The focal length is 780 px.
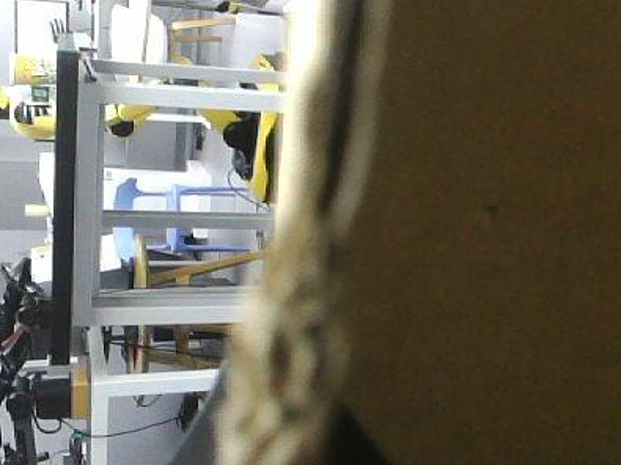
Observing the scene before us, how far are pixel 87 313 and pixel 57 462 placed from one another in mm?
857

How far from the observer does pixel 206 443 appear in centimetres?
9.2

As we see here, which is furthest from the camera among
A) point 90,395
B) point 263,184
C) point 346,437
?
point 263,184

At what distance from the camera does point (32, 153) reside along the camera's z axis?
5364mm

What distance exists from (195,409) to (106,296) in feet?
2.15

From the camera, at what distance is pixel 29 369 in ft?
7.15

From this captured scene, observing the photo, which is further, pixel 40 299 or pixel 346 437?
pixel 40 299

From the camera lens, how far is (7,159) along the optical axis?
5358mm

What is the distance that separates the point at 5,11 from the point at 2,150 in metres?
0.94

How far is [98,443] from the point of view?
2080 millimetres

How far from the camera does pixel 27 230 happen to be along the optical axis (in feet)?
18.39

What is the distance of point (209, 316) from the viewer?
2.10 metres

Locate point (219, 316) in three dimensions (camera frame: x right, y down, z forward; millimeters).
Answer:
(-248, 229, 2108)

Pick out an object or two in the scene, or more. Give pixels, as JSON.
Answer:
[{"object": "white metal rack", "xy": [161, 294]}]

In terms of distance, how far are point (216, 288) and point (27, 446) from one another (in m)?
0.68

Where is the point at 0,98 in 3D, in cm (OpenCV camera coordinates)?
(-139.2, -60.5, 341.9)

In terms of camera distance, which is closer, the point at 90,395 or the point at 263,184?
the point at 90,395

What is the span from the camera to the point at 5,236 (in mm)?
5571
